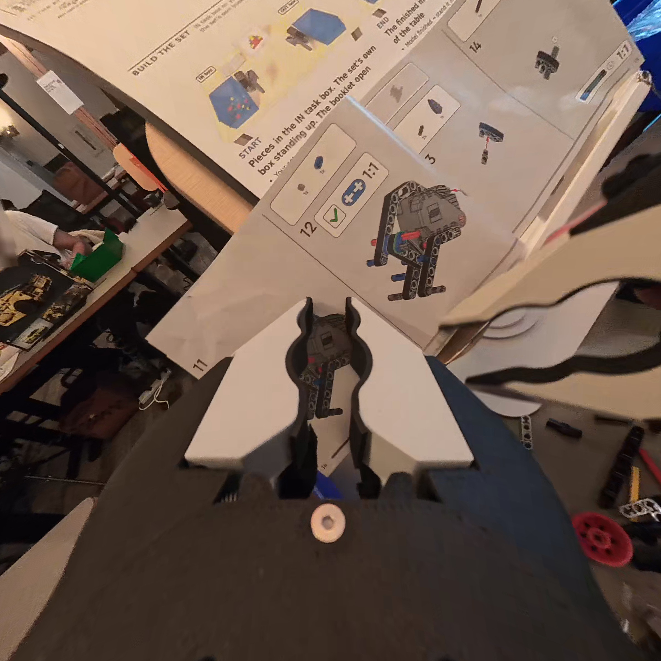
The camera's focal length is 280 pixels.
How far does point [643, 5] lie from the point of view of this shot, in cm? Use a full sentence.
Point [643, 5] has a depth from the camera of 42.3 cm.
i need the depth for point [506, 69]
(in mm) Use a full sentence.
Point [506, 69] is at a depth of 185 mm.
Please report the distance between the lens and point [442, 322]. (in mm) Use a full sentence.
Point [442, 322] is at a depth of 150 mm.
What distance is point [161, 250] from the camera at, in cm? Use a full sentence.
The depth of point [161, 250] is 126.9 cm.
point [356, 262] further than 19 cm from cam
No.
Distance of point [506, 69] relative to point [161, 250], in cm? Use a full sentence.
In the real scene, point [161, 250] and point [506, 69] are separated by 141.6 cm, point to point.
